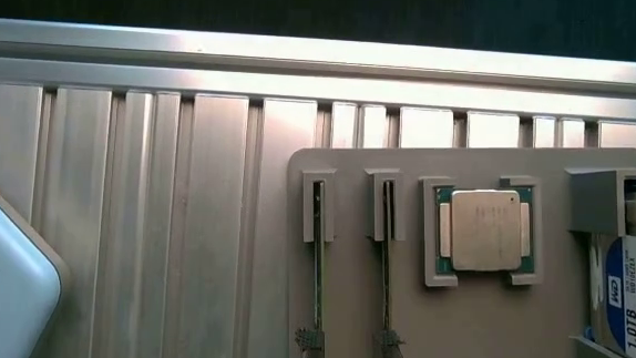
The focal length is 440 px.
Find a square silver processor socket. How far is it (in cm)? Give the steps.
Pixel: (485, 216)
Endpoints: (486, 190), (486, 270)
Size in pixels = 270 − 190 = 80 px
Physical size ≈ 4.3 cm
Distance = focal length × physical size / size in pixels = 440 × 4.3 / 80 = 23.6 cm
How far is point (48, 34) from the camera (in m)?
0.25
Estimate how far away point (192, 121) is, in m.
0.26
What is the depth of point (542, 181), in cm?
24.9
